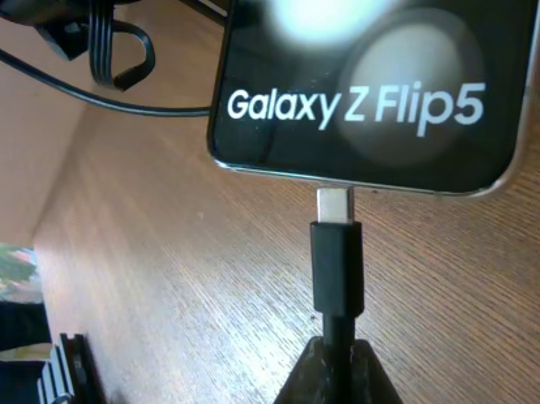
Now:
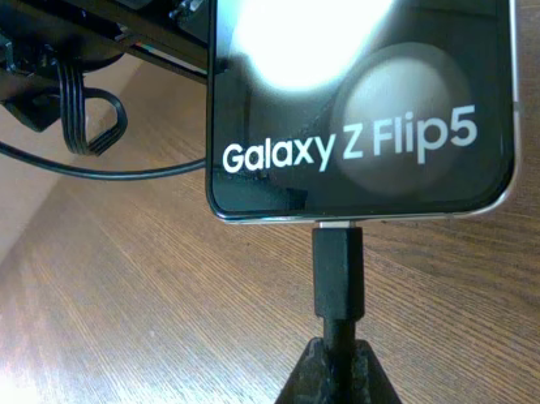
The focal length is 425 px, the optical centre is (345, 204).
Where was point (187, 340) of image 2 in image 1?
[234, 219]
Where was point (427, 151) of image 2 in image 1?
moved
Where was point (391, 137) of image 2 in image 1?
moved
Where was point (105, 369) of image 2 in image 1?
[164, 249]
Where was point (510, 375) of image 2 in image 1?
out of view
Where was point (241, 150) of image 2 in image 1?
moved
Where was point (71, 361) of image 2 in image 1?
[135, 244]
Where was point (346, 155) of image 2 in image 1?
moved
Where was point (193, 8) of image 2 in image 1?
out of view
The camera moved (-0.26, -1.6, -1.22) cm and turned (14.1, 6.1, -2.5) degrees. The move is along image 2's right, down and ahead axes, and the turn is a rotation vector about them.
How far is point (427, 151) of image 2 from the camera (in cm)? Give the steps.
In image 1: it moved, so can't triangulate
Estimated depth ≈ 7.8 cm
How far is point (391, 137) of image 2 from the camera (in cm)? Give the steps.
In image 1: it moved, so can't triangulate
Estimated depth ≈ 8.1 cm
